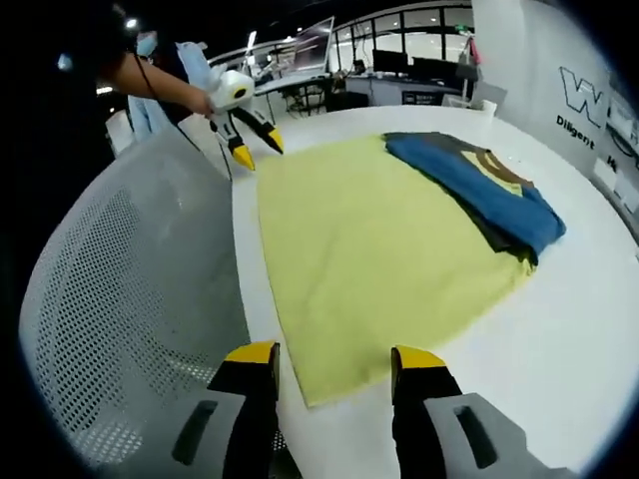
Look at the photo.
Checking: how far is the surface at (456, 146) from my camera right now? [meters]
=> The camera is 0.332 meters from the surface at (456, 146).
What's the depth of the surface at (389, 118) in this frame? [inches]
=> Roughly 19.1 inches.
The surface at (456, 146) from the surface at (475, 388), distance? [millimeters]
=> About 412 millimeters.
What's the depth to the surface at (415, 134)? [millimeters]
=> It's 362 millimeters away.
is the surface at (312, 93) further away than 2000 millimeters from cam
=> yes
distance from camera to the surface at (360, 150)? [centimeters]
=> It's roughly 34.1 centimeters from the lens.
